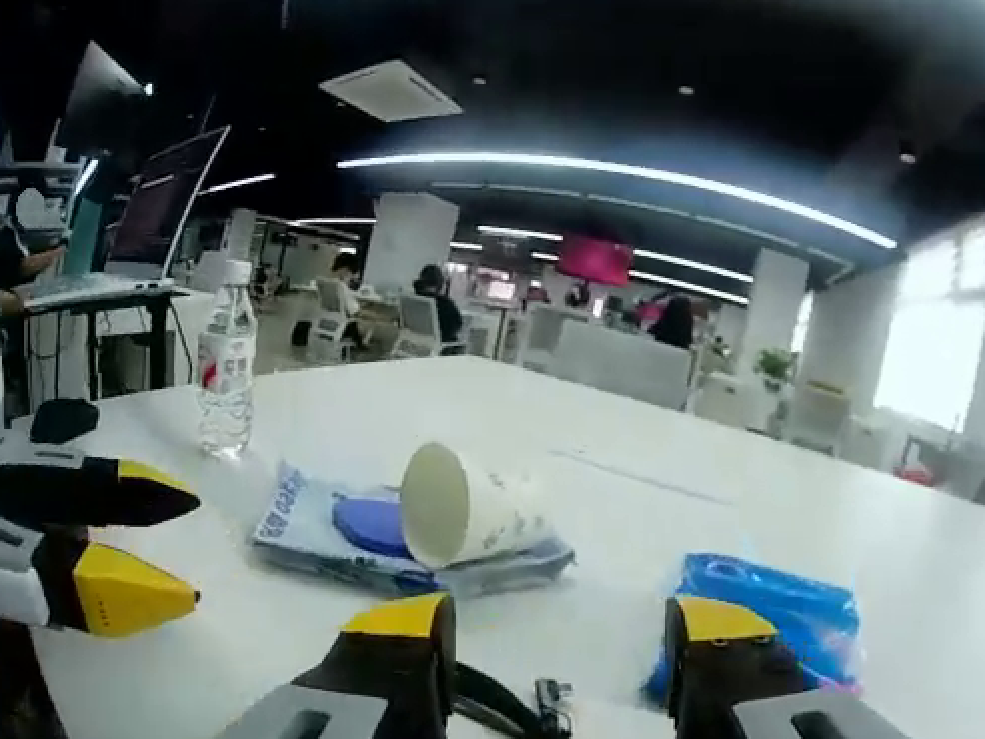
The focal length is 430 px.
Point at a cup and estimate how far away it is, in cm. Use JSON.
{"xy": [467, 513], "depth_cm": 21.1}
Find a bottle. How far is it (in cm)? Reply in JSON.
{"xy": [227, 345], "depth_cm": 27.9}
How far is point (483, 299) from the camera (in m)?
4.145
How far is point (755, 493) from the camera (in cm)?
55.8
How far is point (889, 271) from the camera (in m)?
3.486
